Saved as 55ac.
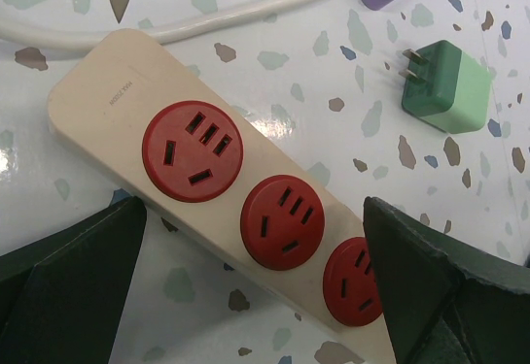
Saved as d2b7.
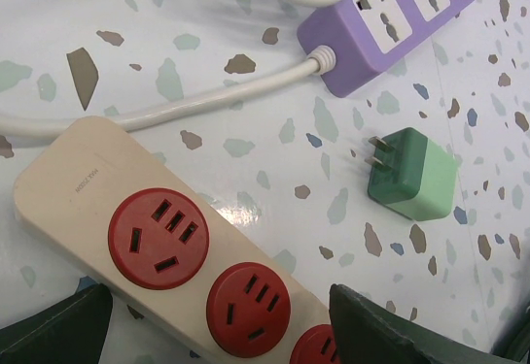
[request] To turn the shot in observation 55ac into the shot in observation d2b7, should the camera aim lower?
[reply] no
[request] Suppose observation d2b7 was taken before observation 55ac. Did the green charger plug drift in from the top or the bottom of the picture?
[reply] the bottom
